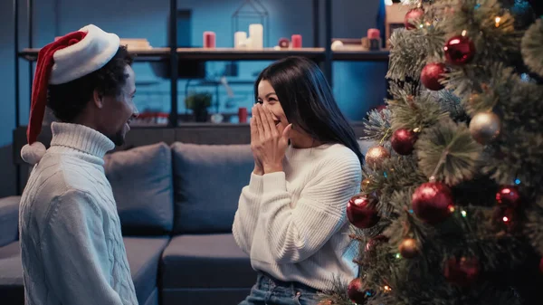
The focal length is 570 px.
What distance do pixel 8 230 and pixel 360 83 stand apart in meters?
2.71

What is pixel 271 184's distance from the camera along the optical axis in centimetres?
151

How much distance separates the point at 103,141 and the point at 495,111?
99 cm

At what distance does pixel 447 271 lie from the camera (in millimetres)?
716

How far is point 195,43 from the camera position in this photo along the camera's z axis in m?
4.44

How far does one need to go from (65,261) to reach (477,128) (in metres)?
0.88

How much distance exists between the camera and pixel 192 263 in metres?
2.73

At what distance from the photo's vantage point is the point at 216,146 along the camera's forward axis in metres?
3.41

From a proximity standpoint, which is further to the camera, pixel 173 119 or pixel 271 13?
pixel 271 13

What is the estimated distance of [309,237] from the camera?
142 centimetres

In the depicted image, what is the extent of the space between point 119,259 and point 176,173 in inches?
79.2

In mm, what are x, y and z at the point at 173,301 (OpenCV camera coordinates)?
(-471, 716, 2754)

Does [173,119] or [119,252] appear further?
[173,119]

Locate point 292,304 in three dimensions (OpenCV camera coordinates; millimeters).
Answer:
(54, 383, 1448)

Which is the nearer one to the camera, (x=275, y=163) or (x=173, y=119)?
(x=275, y=163)

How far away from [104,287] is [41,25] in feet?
12.0

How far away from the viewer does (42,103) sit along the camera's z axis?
1328 mm

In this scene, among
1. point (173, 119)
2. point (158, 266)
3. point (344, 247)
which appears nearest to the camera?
point (344, 247)

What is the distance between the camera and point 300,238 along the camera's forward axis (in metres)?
1.42

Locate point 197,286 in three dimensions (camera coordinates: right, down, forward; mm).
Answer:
(-352, 640, 2744)

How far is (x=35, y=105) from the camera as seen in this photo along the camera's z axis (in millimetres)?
1326

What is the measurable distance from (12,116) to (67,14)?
0.88 metres

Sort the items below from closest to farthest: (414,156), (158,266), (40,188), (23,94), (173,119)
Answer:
(414,156) → (40,188) → (158,266) → (173,119) → (23,94)
